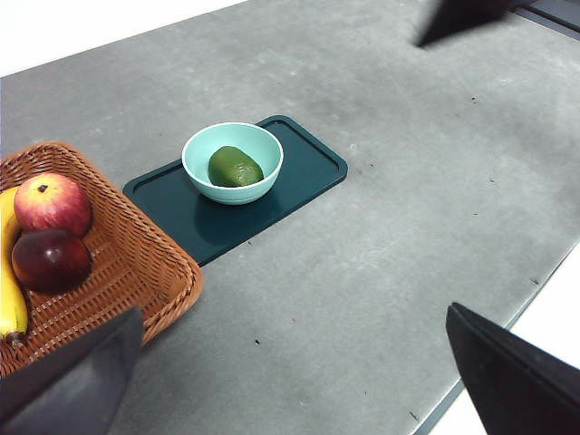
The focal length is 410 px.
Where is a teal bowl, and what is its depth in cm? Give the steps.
Location: (261, 145)
Edges: (184, 146), (276, 177)
Span in the image = √((276 - 184)² + (177 - 146)²) = 97 px
True span ≈ 11.8 cm
Distance = focal length · true span / span in the image = 410 · 11.8 / 97 = 49.9 cm
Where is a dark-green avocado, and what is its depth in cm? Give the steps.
Location: (236, 168)
Edges: (208, 166), (260, 166)
Span in the image = 260 - 208 = 52 px
True span ≈ 6.3 cm
Distance = focal length · true span / span in the image = 410 · 6.3 / 52 = 49.7 cm
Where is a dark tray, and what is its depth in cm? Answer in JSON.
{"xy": [309, 172], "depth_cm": 55.5}
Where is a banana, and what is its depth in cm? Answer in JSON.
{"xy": [8, 289], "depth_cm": 38.3}
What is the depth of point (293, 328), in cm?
41.6
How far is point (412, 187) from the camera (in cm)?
55.2
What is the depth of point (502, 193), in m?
0.552
